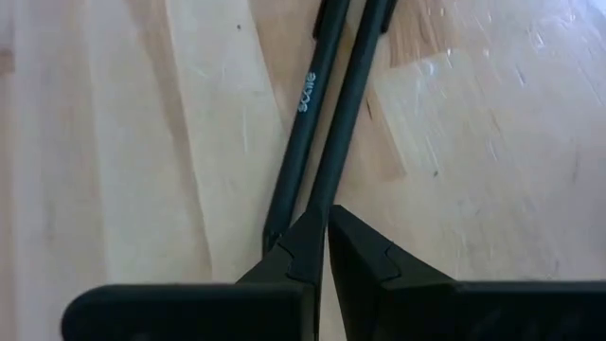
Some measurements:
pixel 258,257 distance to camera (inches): 4.9
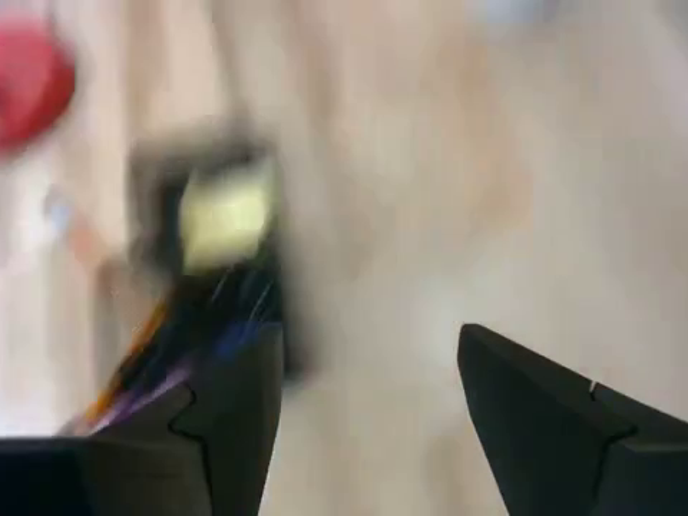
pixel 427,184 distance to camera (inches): 14.4
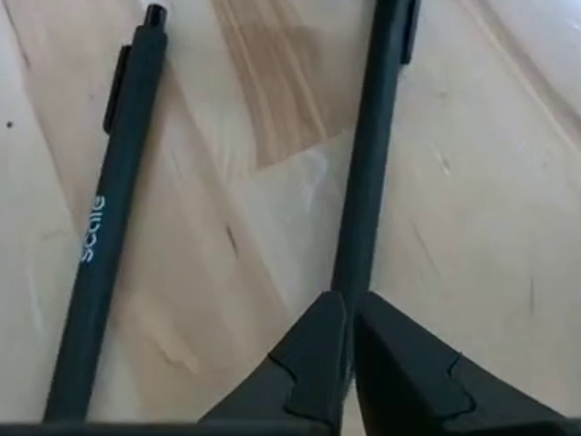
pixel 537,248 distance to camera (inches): 5.4
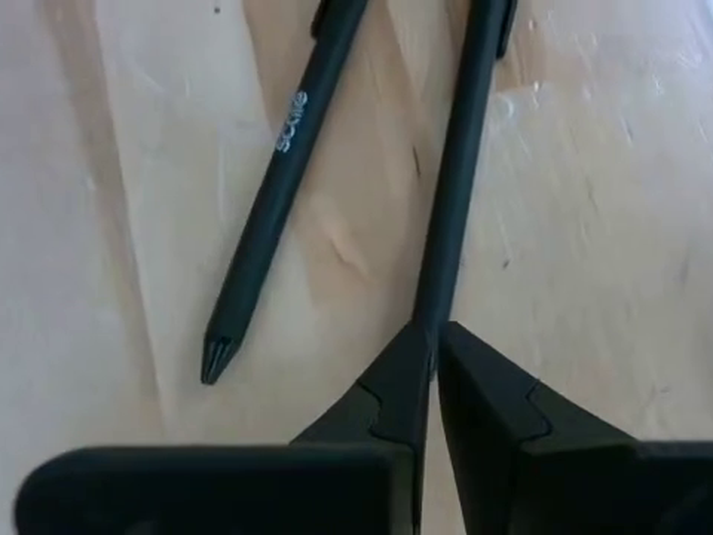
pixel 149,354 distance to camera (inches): 5.2
